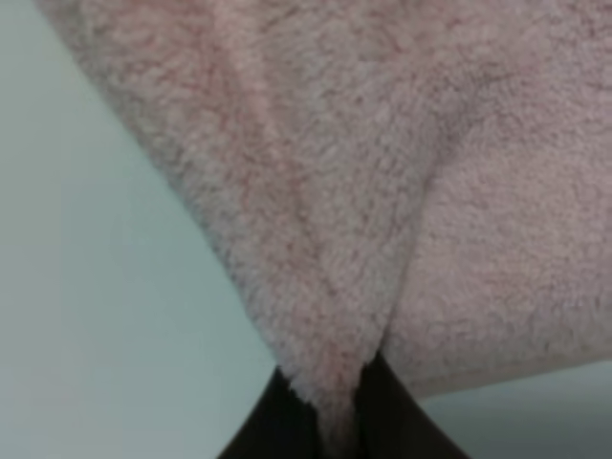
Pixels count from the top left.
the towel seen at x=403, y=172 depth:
4.1 inches
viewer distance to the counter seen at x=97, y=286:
4.6 inches
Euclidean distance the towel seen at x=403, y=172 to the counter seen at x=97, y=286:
2.5 inches
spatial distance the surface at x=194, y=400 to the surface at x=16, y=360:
1.5 inches
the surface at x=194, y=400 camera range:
4.8 inches
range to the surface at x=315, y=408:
3.8 inches
